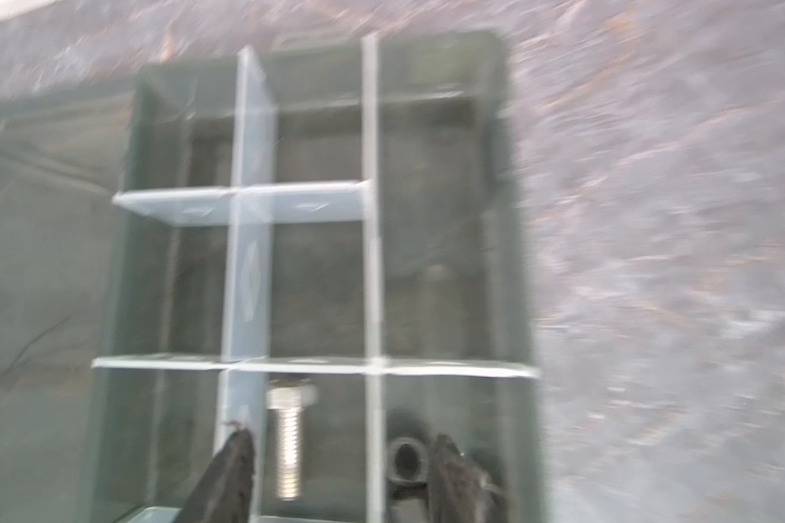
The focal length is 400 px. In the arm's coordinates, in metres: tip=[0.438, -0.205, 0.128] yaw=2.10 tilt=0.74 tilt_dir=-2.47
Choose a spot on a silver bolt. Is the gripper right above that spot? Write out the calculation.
Silver bolt: at (291, 443)
Where the gripper would land: (365, 389)
Error right in the picture ≈ -0.037 m
Error up in the picture ≈ -0.024 m
Picture right, in the arm's axes = (cos(yaw), sin(yaw)) = (cos(2.10), sin(2.10)) = (-0.505, 0.863)
Picture up, in the arm's axes = (-sin(yaw), cos(yaw)) = (-0.863, -0.505)
Move = error right × picture right + error up × picture up = -0.037 × (-0.505, 0.863) + (-0.024) × (-0.863, -0.505) = (0.039, -0.020) m
Target = tip + move = (0.438, -0.205) + (0.039, -0.020) = (0.477, -0.225) m
Distance to move = √(0.039² + (-0.020)²) = 0.044 m
Lined up (within 0.02 m)? 0.044 ≥ 0.02, so no
